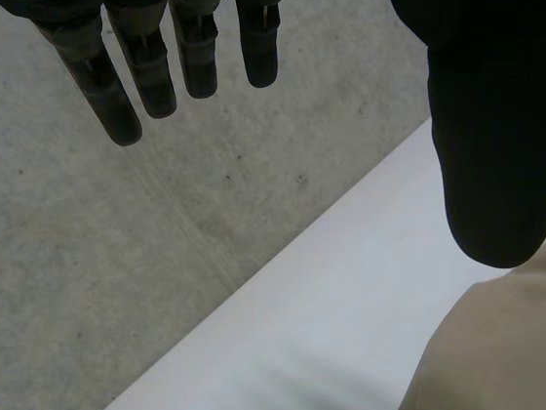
> Need depth of point (x=154, y=163) from the camera. Measure in mm. Use a full sentence.
Point (x=154, y=163) is at a depth of 576 millimetres.
> Need depth of point (x=310, y=229) from the camera. Measure in mm. Use a full sentence.
Point (x=310, y=229) is at a depth of 657 millimetres.
> Need depth of point (x=409, y=120) from the camera. Measure in mm. Use a full sentence.
Point (x=409, y=120) is at a depth of 827 millimetres.
> Need depth of point (x=179, y=164) from the camera. Measure in mm. Use a full sentence.
Point (x=179, y=164) is at a depth of 593 millimetres.
> Need depth of point (x=312, y=405) from the camera. Measure in mm. Use a full sentence.
Point (x=312, y=405) is at a depth of 281 millimetres.
> Need depth of point (x=18, y=194) from the camera. Measure in mm. Use a full sentence.
Point (x=18, y=194) is at a depth of 491 millimetres.
